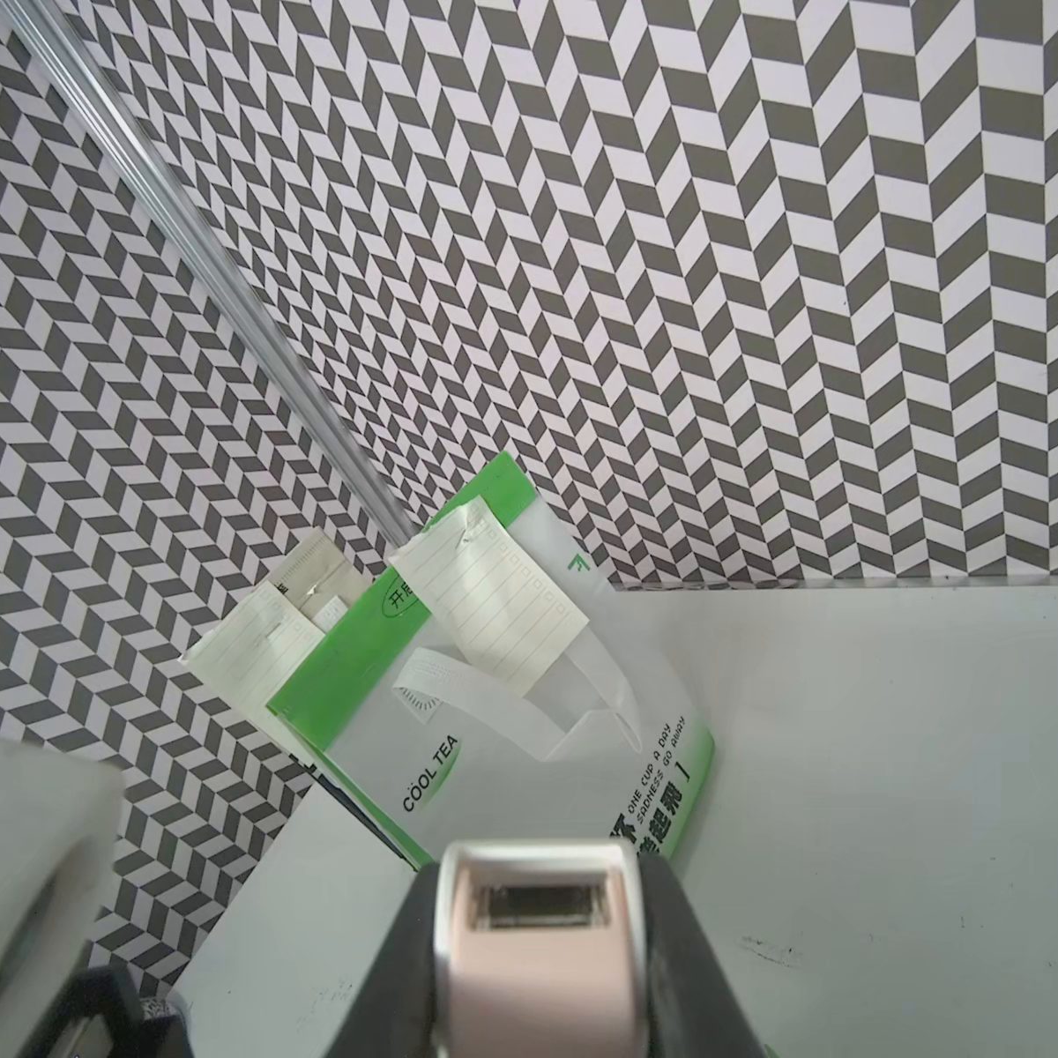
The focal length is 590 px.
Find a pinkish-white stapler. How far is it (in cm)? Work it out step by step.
Pixel: (534, 979)
Opposite edges: (433, 948), (647, 948)
Size in pixels = 647 - 433 = 214 px
True size ~ 2.7 cm
Distance = focal length * true size / size in pixels = 590 * 2.7 / 214 = 7.4 cm
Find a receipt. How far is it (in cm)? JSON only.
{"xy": [488, 602], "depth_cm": 34.1}
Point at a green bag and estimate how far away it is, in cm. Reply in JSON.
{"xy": [496, 733], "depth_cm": 32.5}
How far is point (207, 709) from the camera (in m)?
0.638
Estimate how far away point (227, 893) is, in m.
0.646
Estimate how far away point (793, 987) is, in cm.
32.2
